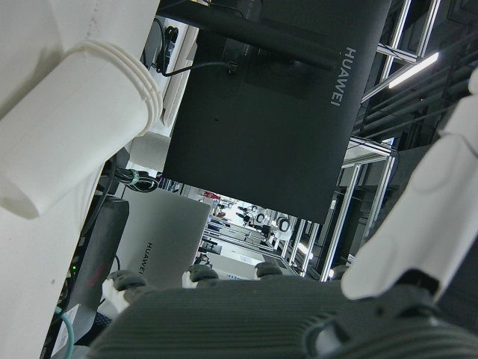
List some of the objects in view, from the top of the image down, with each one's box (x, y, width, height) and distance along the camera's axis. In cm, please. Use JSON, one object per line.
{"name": "black Huawei monitor", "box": [164, 0, 226, 223], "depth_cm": 62.4}
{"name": "black cable", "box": [153, 18, 78, 59], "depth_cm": 75.0}
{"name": "black cable", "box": [81, 155, 36, 82], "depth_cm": 51.2}
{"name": "black cable", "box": [114, 168, 45, 25], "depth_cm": 58.6}
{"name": "silver Huawei laptop", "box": [117, 189, 94, 100], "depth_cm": 75.6}
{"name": "blue cable", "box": [55, 306, 20, 53], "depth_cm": 50.8}

